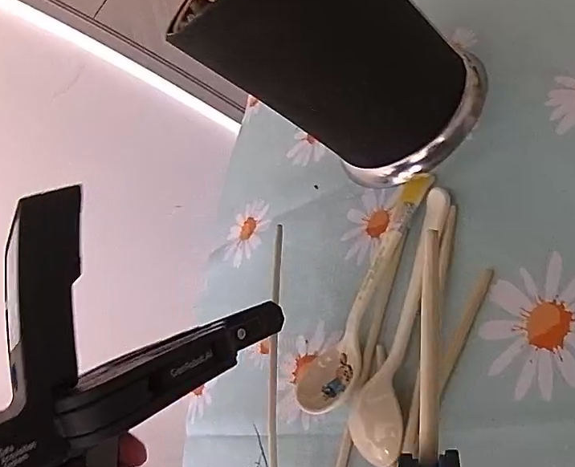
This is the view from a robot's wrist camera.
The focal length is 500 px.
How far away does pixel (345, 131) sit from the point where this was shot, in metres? From where the picture was taken, pixel (345, 131) is about 0.287 m away.
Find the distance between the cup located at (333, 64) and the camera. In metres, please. Along the camera's viewing axis, the cup located at (333, 64) is 0.245 m out.
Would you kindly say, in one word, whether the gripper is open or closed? Open
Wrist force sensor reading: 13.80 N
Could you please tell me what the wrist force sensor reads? 13.80 N
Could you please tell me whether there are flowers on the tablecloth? Yes, there are flowers.
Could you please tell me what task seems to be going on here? The gripper seems to be picking up spoons and sticks from the table.
